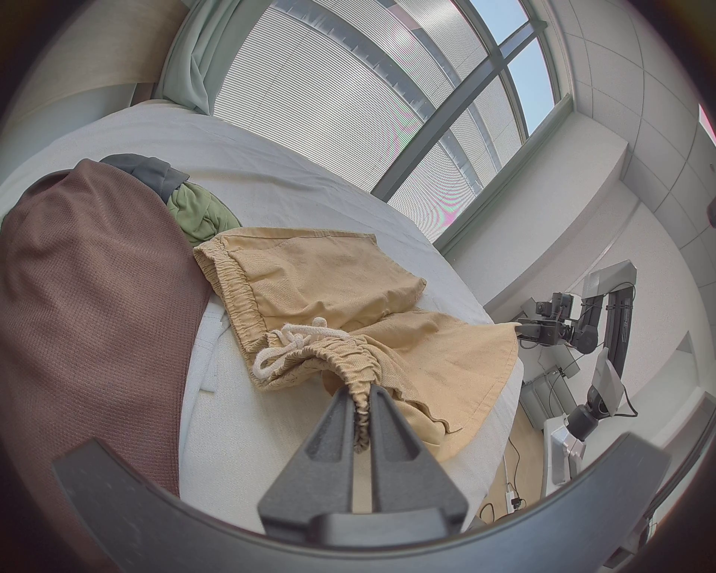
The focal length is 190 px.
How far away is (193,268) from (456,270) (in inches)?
89.81

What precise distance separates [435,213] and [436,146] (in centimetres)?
67.4

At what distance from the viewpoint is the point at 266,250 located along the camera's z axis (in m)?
0.26

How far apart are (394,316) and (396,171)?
1.40m

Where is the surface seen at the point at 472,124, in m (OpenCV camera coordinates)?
(0.929, -1.322, 1.123)

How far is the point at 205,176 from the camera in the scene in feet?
0.91

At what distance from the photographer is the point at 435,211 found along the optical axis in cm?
175.4

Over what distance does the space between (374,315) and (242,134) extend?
0.93m

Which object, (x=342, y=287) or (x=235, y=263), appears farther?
(x=342, y=287)

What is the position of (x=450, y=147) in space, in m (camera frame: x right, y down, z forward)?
(0.753, -1.132, 1.261)

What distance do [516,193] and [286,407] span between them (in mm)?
2476

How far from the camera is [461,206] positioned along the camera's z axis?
1.81 m

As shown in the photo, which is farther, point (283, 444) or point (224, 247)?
point (224, 247)

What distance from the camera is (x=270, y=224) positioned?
322mm

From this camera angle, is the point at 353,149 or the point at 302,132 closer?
the point at 302,132

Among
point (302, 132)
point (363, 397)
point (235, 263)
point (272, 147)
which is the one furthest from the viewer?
point (302, 132)

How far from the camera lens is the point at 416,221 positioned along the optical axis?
5.852 feet

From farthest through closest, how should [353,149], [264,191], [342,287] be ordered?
[353,149], [264,191], [342,287]

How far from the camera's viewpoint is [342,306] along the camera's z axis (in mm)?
246

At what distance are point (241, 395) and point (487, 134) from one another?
219.1 centimetres

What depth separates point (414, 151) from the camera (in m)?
1.23

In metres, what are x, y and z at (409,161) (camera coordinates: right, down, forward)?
(0.386, -0.940, 1.267)

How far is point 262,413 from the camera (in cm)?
13.6
